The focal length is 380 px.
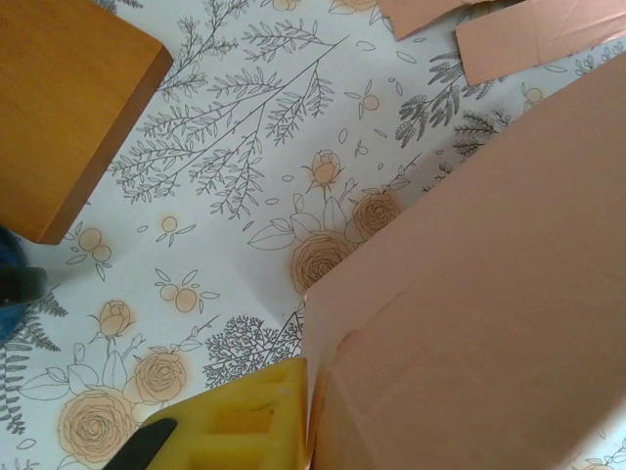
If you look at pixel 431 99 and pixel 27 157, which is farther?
pixel 431 99

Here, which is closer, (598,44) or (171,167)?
(171,167)

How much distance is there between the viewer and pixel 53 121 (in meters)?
0.19

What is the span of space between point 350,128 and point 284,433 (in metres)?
0.18

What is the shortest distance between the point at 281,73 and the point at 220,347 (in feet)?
0.51

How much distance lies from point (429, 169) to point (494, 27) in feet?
0.29

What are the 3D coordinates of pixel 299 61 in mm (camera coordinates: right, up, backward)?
(-10, 100, -218)

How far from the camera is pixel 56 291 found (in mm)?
203

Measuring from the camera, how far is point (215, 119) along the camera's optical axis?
0.21 meters

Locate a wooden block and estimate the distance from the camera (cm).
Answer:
[59,98], 19.0 cm

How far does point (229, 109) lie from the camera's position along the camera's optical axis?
0.701ft

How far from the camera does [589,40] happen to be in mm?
227

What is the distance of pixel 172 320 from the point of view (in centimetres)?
20.6

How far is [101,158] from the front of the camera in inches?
7.78

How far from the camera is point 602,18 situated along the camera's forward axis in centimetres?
22.6

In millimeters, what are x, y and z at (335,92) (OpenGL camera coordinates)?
(11, 82, -218)

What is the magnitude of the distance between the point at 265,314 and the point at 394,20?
0.18m

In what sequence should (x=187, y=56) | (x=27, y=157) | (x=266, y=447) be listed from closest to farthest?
1. (x=266, y=447)
2. (x=27, y=157)
3. (x=187, y=56)
